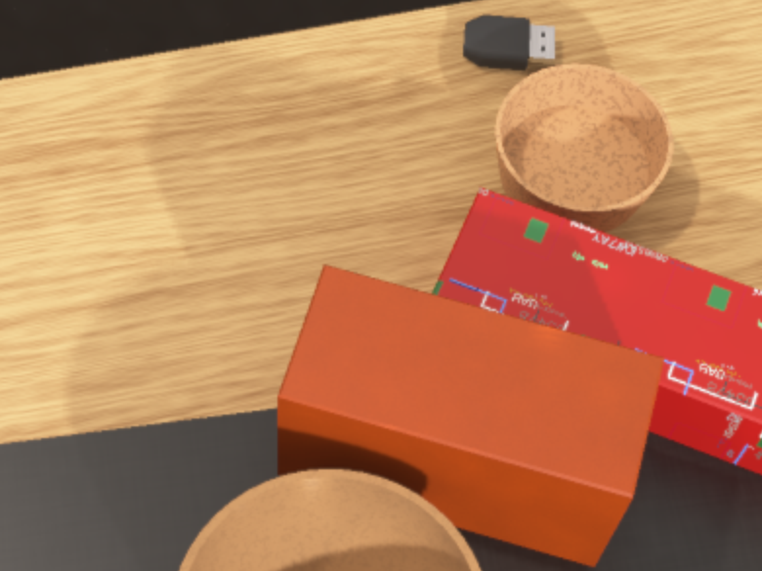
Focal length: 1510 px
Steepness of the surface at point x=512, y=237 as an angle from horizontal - 0°
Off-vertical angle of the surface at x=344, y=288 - 90°
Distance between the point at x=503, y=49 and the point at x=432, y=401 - 7 inches
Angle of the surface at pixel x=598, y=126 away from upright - 90°
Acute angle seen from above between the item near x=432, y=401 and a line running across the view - 16°
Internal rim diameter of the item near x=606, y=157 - 2 inches
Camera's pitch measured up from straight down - 30°
